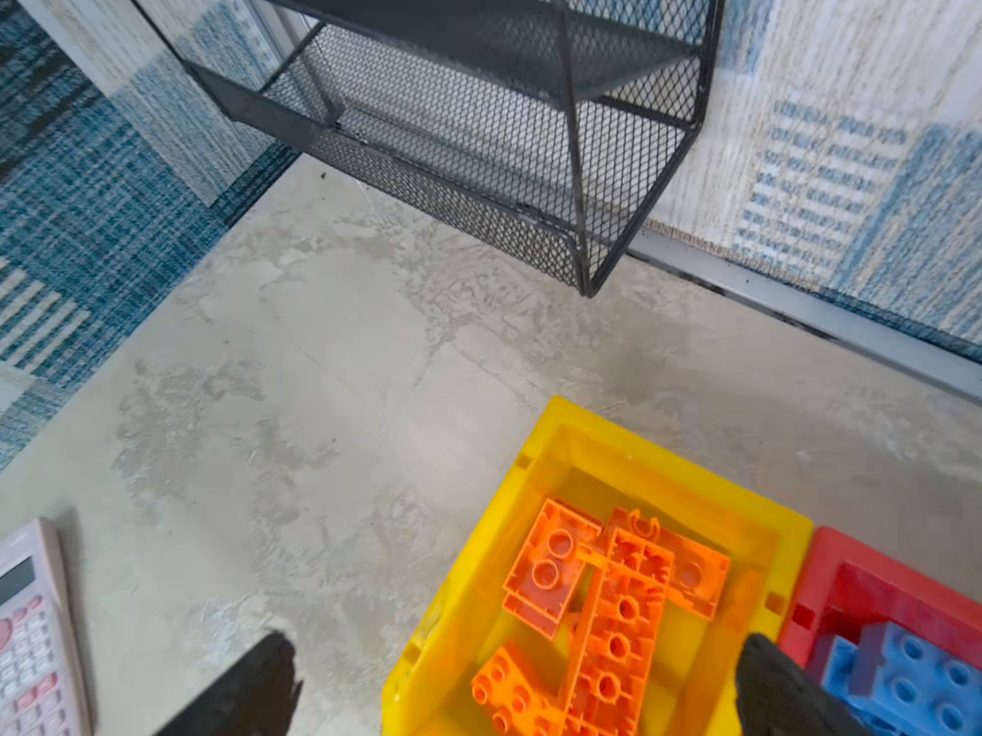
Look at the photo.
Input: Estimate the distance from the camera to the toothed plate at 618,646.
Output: 0.217 meters
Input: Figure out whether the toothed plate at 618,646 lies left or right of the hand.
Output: Right
